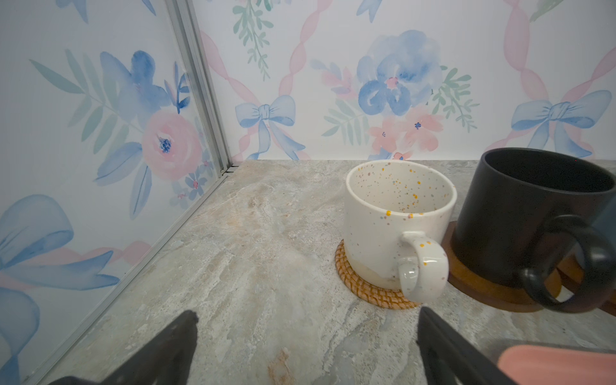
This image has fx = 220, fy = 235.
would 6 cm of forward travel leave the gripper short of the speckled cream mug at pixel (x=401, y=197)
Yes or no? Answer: Yes.
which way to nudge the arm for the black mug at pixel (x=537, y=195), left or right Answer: The black mug at pixel (x=537, y=195)? right.
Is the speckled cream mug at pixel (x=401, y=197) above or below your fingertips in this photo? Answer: In the photo, the speckled cream mug at pixel (x=401, y=197) is above the fingertips.
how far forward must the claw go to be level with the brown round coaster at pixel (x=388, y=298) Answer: Estimated 8.0 cm.
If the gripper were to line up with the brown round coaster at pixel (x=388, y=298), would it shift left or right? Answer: Easy: right.
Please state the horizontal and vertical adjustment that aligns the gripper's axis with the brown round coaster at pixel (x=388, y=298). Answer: Move the gripper 8.1 cm right and 8.7 cm down.
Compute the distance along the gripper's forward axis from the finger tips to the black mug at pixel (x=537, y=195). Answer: Around 7.8 cm to go.
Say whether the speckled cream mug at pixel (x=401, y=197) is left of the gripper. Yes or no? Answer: No.
